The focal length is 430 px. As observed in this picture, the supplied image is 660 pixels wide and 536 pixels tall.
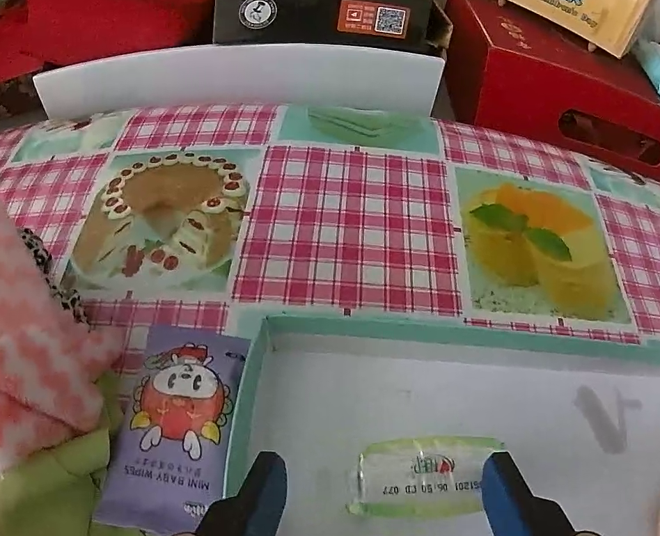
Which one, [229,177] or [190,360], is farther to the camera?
[229,177]

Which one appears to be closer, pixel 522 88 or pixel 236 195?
pixel 236 195

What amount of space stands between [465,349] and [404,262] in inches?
2.50

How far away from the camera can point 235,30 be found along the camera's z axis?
30.7cm

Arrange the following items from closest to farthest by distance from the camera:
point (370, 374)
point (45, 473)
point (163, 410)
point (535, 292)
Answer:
point (45, 473)
point (163, 410)
point (370, 374)
point (535, 292)

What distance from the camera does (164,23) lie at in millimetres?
305

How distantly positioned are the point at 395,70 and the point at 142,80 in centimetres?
22.0

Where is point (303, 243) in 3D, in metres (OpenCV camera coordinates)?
(-0.015, -0.014, 0.235)

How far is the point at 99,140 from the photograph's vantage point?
0.289 meters

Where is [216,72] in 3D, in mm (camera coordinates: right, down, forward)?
(-99, -170, 332)

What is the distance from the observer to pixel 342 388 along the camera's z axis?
0.605 feet

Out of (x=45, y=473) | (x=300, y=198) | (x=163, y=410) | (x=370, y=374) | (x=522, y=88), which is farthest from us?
(x=522, y=88)

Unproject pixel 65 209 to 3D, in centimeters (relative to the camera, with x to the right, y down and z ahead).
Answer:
(-18.1, -4.9, 25.2)

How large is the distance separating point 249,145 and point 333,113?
0.068 metres

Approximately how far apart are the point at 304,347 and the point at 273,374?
1.9 cm

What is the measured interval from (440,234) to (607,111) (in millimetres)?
280

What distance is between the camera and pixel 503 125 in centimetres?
37.1

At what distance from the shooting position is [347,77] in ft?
1.089

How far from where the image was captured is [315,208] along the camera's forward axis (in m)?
0.251

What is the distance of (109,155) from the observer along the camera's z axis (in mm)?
279

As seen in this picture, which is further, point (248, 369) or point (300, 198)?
point (300, 198)

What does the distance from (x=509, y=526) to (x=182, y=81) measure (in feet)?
1.264

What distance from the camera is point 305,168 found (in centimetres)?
26.8
